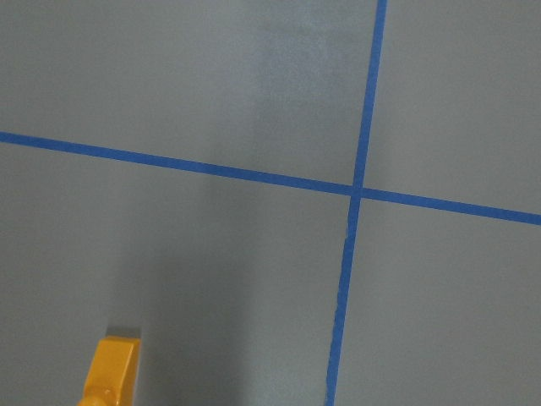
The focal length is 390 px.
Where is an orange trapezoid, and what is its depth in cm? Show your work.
Position in the image: (110, 372)
Edge pixels: (89, 369), (135, 376)
Apparent size = sqrt((135 - 89)^2 + (376 - 369)^2) = 47 px
Physical size ≈ 4.0 cm
Distance = focal length * physical size / apparent size = 390 * 4.0 / 47 = 33.2 cm
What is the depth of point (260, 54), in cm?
39.5
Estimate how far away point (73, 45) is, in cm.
39.3
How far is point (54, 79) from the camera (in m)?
0.39
